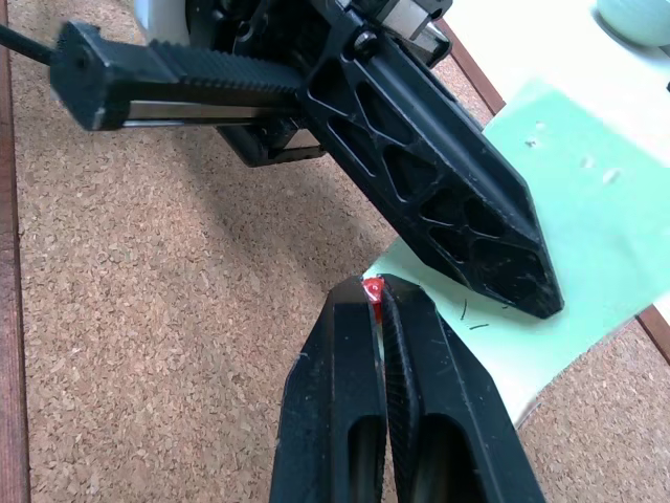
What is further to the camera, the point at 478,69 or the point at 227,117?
the point at 478,69

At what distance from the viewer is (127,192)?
0.151 meters

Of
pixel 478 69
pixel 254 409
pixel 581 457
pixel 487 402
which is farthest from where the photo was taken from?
pixel 478 69

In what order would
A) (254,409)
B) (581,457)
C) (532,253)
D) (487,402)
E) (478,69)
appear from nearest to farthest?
(487,402), (532,253), (254,409), (581,457), (478,69)

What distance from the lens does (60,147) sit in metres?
0.151

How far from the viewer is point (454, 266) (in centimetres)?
9.4

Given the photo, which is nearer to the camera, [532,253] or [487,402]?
[487,402]

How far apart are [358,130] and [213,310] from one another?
80 millimetres

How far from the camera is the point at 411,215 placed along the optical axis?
9.2cm

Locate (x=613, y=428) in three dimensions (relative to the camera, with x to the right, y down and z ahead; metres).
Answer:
(0.119, 0.074, 0.170)

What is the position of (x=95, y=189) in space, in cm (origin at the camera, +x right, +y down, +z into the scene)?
(-8.5, -2.3, 14.7)

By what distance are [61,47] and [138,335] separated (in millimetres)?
86

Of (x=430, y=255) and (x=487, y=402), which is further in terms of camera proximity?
(x=430, y=255)

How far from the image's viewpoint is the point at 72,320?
0.123 metres

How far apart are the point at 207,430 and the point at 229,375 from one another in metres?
0.017

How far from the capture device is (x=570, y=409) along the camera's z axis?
0.168 meters

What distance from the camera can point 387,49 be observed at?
92 millimetres

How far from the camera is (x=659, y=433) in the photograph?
0.177 meters

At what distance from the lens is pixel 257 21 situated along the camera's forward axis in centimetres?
9.7

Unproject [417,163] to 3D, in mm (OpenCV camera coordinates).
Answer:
(19, -19, 88)

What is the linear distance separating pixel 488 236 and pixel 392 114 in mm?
33

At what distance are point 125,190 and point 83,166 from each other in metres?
0.018

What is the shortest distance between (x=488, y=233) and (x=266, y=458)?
9.1cm
